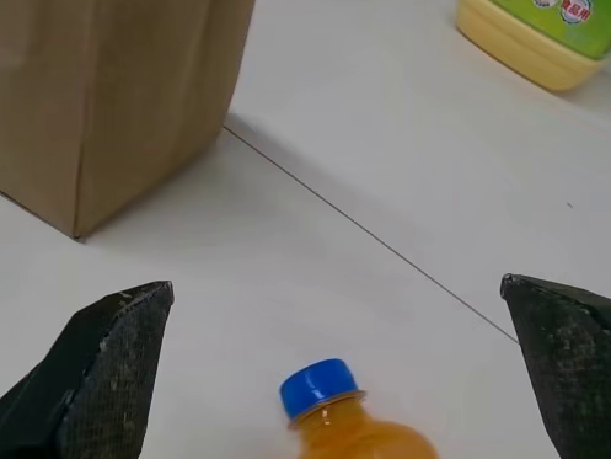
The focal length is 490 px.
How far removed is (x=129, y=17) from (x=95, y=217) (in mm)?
94

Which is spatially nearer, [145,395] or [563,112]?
[145,395]

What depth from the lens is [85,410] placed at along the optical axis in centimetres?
6.1

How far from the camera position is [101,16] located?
0.502ft

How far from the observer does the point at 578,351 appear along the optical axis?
0.251 feet

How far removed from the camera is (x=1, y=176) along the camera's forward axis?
21.3 cm

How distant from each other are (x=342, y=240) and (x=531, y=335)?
180 mm

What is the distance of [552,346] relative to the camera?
0.276 ft

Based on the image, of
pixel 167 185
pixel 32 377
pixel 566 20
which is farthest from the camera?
pixel 566 20

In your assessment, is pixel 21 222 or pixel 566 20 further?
pixel 566 20

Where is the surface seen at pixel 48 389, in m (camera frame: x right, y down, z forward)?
(-0.033, 0.021, 0.060)

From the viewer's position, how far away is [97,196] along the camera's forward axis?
0.21 meters

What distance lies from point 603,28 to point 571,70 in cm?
4.0

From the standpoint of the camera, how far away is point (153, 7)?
0.17 metres

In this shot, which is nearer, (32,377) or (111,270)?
(32,377)

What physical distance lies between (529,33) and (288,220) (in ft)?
1.03

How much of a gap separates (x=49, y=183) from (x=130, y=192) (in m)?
0.04

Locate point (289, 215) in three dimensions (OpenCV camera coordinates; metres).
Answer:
(-0.009, -0.007, 0.270)

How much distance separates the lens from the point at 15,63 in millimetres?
174

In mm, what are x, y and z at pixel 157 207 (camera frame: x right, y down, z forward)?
(-75, -11, 244)

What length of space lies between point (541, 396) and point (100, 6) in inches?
6.27

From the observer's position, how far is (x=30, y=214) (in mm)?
219

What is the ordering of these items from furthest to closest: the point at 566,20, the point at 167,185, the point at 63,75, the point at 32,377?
the point at 566,20
the point at 167,185
the point at 63,75
the point at 32,377
